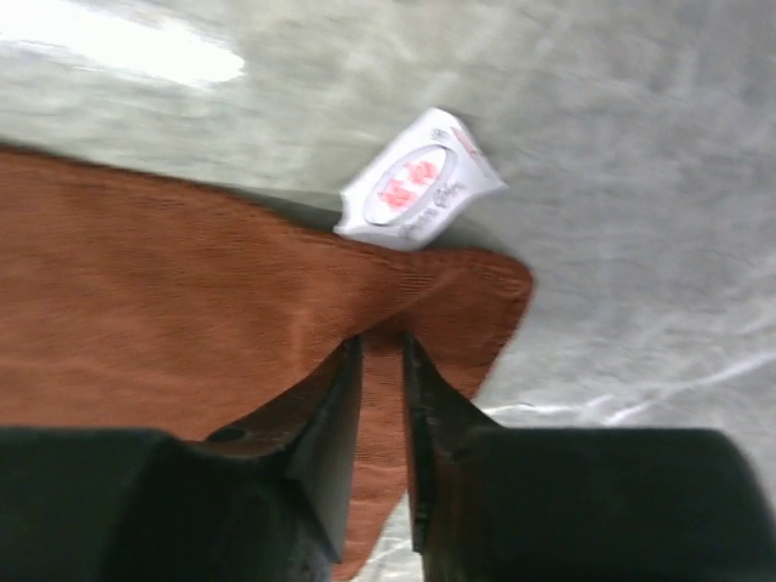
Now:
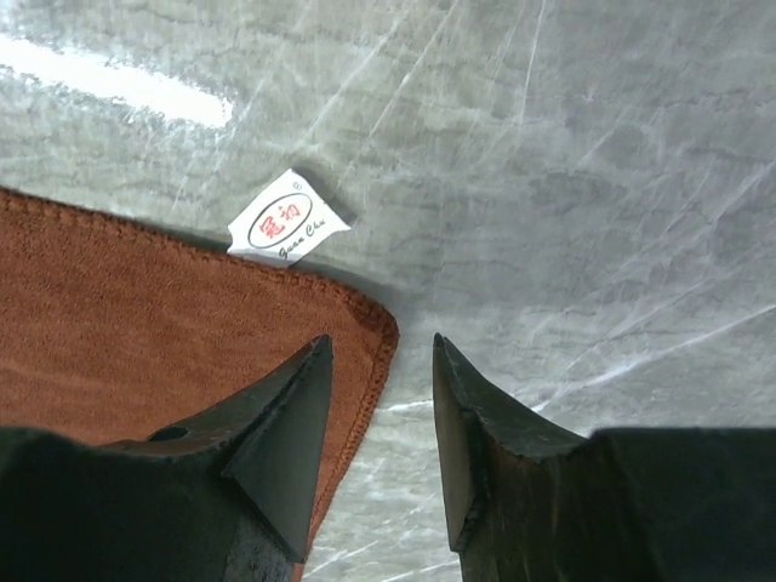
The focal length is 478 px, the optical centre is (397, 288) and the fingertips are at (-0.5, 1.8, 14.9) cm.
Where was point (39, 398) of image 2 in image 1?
[116, 397]
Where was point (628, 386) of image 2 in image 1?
[744, 384]
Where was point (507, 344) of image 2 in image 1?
[616, 346]
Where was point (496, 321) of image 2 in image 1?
[608, 323]
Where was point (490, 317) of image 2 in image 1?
[602, 318]
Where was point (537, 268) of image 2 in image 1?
[668, 265]
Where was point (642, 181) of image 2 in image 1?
out of view
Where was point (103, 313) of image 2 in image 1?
[186, 303]
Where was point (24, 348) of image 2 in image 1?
[96, 346]
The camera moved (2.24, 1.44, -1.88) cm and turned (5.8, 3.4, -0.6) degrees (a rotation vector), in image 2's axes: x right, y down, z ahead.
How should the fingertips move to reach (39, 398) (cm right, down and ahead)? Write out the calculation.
In image 1: (116, 397)
Lens distortion: small
With the camera's turn undone = (116, 397) rotated by (-5.8, -3.4, 0.6) degrees = (66, 451)
Shift in y = 451 - 398 = 53 px
Pixels from centre = 451 - 288 = 163 px
Depth = (focal length × move down - pixels from centre × move ahead) / shift = (478 × 1.44 - 163 × (-1.88)) / 53 = (688.32 - (-306.44)) / 53 = 994.76 / 53 = 18.8 cm
Right of the camera ≈ -14.3 cm
Down from the camera ≈ 4.4 cm
Offset = (right, down, depth) - fingertips = (-14.3, 4.4, 18.8) - (-0.5, 1.8, 14.9) = (-13.8, 2.6, 3.9) cm
Would the fingertips close on that exact spot? no
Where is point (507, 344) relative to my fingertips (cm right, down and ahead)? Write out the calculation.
In image 1: (616, 346)
Lens distortion: small
With the camera's turn undone = (616, 346) rotated by (-5.8, -3.4, 0.6) degrees = (585, 396)
Shift in x = 585 - 507 = 78 px
Pixels from centre = 585 - 397 = 188 px
Depth = (focal length × move right - pixels from centre × move ahead) / shift = (478 × 2.24 - 188 × (-1.88)) / 78 = (1070.72 - (-353.44)) / 78 = 1424.16 / 78 = 18.3 cm
Right of the camera = (x - centre x) × depth / focal length = (507 - 397) × 18.3 / 478 = 4.2 cm
Down from the camera = (y - centre y) × depth / focal length = (344 - 288) × 18.3 / 478 = 2.1 cm
Offset = (right, down, depth) - fingertips = (4.2, 2.1, 18.3) - (-0.5, 1.8, 14.9) = (4.7, 0.3, 3.4) cm
Would the fingertips close on that exact spot? no
